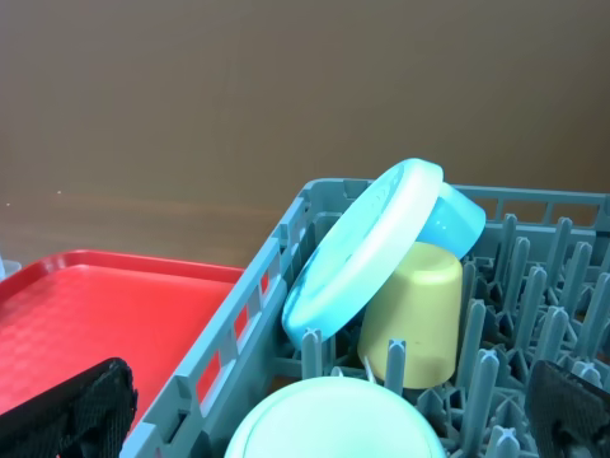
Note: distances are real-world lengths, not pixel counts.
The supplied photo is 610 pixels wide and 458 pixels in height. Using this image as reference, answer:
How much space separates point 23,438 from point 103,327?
38.3 centimetres

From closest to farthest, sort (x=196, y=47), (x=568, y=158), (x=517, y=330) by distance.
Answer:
(x=517, y=330) < (x=568, y=158) < (x=196, y=47)

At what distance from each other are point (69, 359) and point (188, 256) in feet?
0.634

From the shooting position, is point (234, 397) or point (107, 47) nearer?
point (234, 397)

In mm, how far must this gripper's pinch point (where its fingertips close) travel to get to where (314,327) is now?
176

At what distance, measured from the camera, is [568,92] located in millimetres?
507

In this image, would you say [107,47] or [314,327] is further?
[107,47]

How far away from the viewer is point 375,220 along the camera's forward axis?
0.869 feet

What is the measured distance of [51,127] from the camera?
711 mm

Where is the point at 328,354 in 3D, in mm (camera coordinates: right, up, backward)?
(17, -89, -293)

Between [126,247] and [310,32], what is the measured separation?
37.9 centimetres

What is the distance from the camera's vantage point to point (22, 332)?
1.335 feet

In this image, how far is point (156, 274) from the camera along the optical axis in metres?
0.494

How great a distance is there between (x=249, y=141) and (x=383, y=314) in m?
0.428

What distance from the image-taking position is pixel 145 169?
70.1 centimetres

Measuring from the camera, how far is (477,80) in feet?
1.727

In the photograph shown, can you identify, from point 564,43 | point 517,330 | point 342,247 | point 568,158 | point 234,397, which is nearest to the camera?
point 234,397

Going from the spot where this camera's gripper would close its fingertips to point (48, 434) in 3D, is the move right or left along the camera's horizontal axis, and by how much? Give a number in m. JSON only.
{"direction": "left", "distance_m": 0.048}

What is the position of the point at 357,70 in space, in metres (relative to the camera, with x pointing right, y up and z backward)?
(0.073, 0.216, -0.557)

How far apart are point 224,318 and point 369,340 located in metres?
0.107

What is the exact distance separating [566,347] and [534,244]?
0.429 ft

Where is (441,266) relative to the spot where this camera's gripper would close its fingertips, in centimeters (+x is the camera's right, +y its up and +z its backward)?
(8.4, 1.0, -16.9)

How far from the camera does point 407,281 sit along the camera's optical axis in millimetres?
259

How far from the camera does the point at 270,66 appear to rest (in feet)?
1.912

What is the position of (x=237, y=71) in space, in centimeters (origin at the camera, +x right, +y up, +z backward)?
(-9.7, 22.5, -59.7)

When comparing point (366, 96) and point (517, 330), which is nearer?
point (517, 330)

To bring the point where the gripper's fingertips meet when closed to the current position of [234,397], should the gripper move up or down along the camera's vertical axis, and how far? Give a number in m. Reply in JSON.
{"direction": "down", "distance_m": 0.072}
